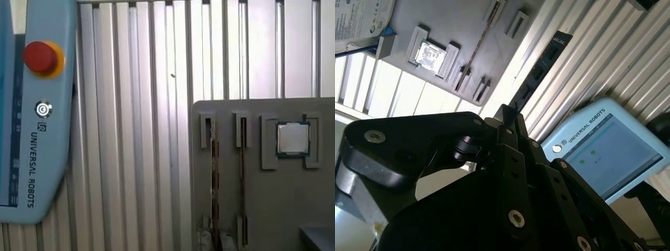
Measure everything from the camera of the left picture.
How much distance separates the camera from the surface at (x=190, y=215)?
0.35 m.

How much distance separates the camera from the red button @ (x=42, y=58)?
0.31 m.

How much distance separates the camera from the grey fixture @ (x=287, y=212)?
0.34 m.

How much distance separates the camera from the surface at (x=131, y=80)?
0.36 m.

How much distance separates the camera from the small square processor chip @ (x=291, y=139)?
0.33 m.

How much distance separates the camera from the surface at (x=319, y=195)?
0.34 m.

